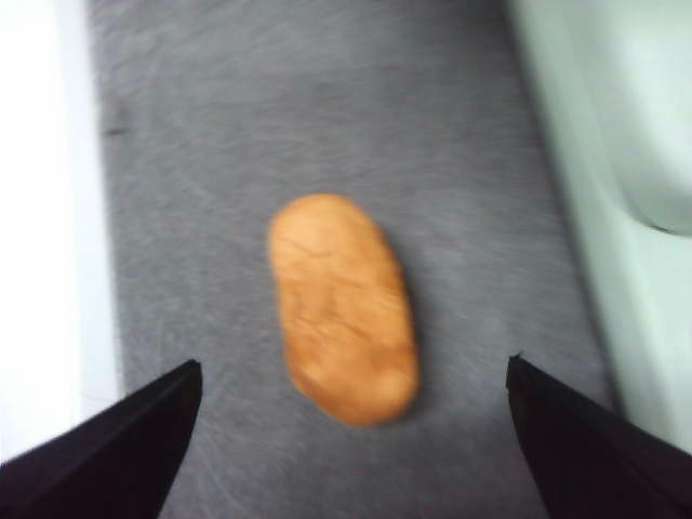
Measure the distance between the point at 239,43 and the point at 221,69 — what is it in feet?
0.057

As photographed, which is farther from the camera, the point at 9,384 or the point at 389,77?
the point at 389,77

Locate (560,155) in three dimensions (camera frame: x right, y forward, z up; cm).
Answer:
(8.6, 20.4, 4.3)

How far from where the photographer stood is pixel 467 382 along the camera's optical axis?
22.5cm

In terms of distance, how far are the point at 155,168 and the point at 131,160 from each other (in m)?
0.012

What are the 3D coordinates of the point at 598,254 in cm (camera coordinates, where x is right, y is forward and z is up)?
(9.5, 19.2, 0.1)

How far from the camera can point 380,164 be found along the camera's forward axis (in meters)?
0.240

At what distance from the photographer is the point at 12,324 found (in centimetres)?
21.1

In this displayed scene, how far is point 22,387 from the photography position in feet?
0.676

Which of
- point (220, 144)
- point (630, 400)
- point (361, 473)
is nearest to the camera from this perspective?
point (630, 400)

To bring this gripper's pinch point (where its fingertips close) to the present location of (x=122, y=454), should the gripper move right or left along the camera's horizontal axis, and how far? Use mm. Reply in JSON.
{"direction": "left", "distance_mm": 43}

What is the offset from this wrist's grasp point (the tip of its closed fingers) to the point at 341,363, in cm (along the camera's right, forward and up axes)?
(-0.6, 5.2, -0.8)

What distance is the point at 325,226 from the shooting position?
188 mm

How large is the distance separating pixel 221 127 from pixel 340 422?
0.150 meters

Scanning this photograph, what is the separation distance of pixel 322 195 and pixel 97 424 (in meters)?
0.128

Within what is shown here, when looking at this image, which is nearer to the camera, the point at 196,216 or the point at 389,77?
the point at 196,216

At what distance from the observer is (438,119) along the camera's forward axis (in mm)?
248

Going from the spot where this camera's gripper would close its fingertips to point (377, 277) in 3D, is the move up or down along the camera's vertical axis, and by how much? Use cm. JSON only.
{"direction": "up", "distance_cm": 2.2}

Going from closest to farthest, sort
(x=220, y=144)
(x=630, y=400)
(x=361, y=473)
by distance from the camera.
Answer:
(x=630, y=400) < (x=361, y=473) < (x=220, y=144)

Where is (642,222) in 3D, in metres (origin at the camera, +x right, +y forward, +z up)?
(0.108, 0.185, 0.013)

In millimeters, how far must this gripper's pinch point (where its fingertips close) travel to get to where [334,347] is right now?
54

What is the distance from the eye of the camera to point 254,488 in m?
0.208

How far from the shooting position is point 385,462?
215mm

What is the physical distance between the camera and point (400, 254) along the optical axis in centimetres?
23.3

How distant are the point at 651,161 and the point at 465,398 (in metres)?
0.124

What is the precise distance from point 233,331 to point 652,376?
0.548 feet

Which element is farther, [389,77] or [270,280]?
[389,77]
